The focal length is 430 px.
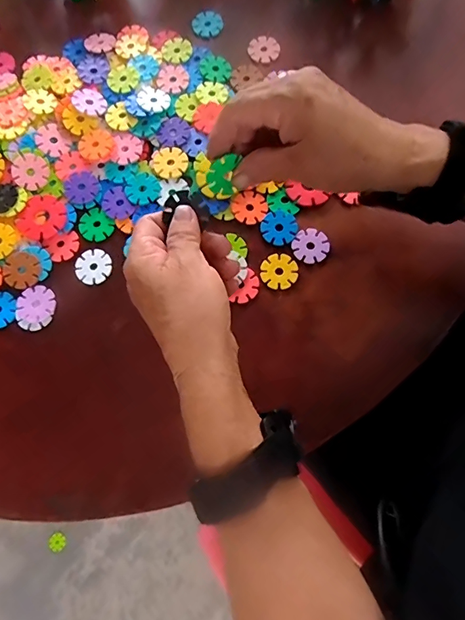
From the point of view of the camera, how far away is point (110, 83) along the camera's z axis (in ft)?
1.343

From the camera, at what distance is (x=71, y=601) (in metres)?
0.780

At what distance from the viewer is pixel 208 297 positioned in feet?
0.821

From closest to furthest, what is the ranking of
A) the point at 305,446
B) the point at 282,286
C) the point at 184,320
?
the point at 184,320 < the point at 305,446 < the point at 282,286

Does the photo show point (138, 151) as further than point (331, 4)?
No

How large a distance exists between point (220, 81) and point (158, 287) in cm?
27.3

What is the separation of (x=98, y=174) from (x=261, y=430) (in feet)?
0.923

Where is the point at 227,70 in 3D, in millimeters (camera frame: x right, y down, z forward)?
(-5, -235, 418)

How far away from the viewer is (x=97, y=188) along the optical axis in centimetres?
38.6

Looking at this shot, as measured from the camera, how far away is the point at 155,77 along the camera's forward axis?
415mm

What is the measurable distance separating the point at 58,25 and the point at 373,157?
38.8 cm

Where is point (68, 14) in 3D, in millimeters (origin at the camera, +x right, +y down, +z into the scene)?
(-172, -311, 448)

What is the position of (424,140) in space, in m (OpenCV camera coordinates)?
(0.115, -0.101, 0.255)

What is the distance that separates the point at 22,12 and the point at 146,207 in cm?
27.4

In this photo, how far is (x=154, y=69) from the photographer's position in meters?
0.417

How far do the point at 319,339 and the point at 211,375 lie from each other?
0.141m

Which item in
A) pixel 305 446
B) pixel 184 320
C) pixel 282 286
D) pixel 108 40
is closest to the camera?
pixel 184 320

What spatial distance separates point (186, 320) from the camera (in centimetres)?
24.0

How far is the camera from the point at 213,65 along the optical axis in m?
0.421

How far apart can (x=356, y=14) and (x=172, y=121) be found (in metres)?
0.228

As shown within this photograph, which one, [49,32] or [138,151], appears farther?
[49,32]

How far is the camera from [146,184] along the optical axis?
38.6cm

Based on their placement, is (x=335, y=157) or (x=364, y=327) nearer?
(x=335, y=157)
